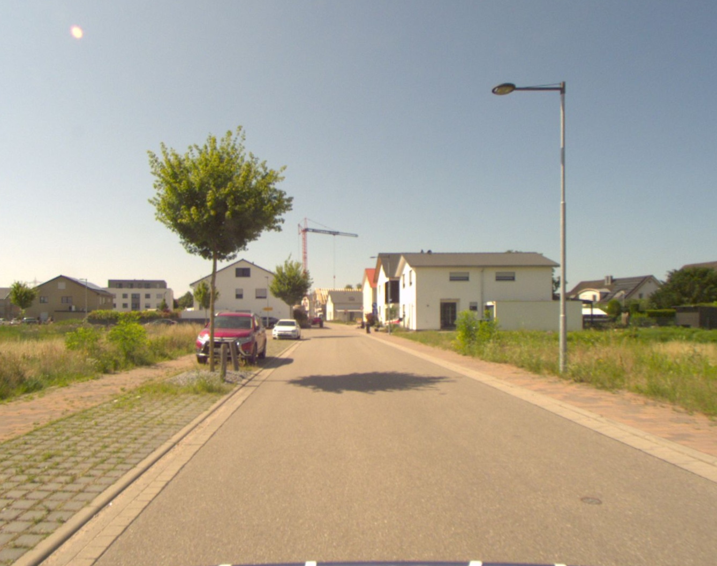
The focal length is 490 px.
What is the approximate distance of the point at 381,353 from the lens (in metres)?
20.6

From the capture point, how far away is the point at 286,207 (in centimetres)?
1187

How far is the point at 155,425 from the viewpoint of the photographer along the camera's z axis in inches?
273

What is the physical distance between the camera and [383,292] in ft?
215

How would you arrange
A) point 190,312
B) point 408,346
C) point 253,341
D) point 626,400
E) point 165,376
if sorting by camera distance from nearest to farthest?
point 626,400 < point 165,376 < point 253,341 < point 408,346 < point 190,312

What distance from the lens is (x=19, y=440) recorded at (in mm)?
5805

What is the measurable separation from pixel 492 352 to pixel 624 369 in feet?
15.2

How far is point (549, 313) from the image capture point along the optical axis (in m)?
40.9

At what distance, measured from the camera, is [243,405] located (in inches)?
349

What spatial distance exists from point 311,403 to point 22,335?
4060 centimetres

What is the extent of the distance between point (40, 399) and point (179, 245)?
14.5 feet

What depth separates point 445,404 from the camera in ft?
28.8

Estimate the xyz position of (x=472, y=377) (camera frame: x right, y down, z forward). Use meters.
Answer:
(2.78, 2.38, 12.36)

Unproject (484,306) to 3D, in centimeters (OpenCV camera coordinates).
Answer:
(1064, 210, 4356)

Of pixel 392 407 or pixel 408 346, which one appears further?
pixel 408 346

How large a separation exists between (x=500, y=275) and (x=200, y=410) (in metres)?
38.9

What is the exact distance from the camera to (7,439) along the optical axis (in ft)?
19.2

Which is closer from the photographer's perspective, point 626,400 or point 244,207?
point 626,400

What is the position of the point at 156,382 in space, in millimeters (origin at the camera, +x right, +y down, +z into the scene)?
(-4808, 2337, 10956)

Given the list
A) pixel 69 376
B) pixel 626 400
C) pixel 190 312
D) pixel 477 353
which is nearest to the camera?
pixel 626 400

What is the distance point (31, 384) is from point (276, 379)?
565 cm

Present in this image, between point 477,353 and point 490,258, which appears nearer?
point 477,353

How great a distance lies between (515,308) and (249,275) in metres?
36.0
